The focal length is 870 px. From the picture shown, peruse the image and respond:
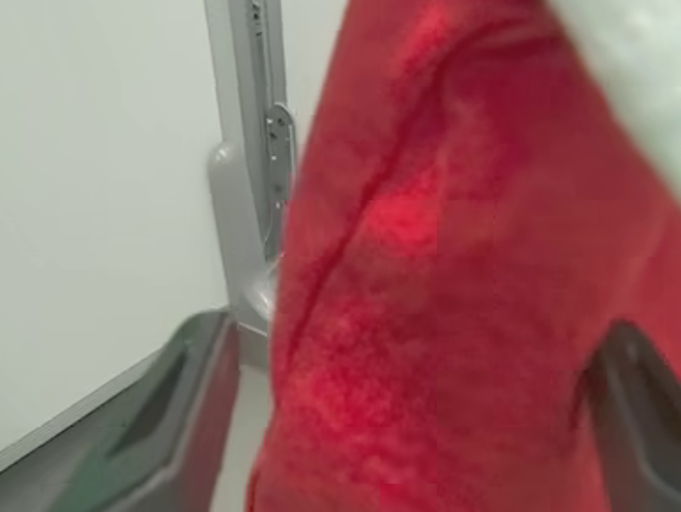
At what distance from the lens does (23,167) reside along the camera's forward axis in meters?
0.649

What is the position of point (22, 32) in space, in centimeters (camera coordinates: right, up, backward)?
(-22.0, 15.4, -61.3)

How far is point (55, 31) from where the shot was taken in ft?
2.077

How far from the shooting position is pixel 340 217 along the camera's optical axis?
0.361 ft

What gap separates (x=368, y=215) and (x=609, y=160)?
0.096 feet

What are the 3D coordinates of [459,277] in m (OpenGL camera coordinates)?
(0.014, -0.003, -0.104)

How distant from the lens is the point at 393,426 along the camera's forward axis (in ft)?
0.365

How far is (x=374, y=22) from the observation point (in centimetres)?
10.3

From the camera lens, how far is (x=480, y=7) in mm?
95

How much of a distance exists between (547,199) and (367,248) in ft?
0.075

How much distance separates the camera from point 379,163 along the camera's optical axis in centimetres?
10.5

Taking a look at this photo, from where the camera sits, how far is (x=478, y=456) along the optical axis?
110mm

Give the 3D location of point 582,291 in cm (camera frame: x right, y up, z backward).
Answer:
(2.9, -0.4, -10.2)

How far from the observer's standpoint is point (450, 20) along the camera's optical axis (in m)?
0.097
